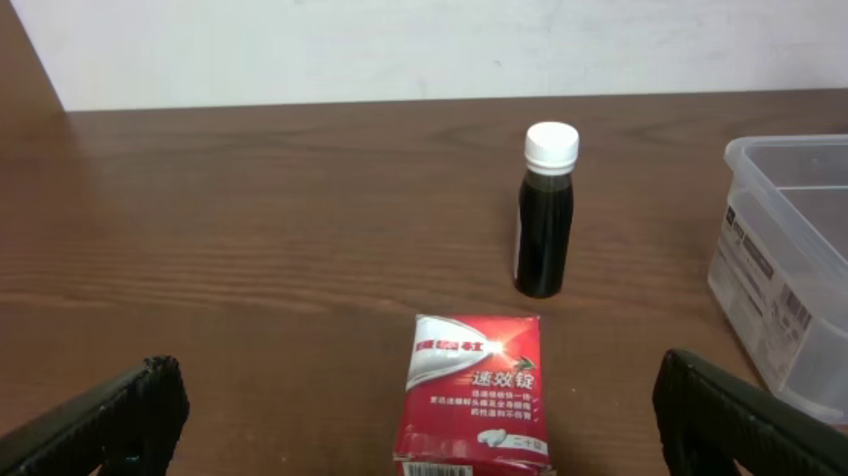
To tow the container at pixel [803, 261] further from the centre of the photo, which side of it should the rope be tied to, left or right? right
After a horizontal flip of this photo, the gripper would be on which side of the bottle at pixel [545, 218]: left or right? right
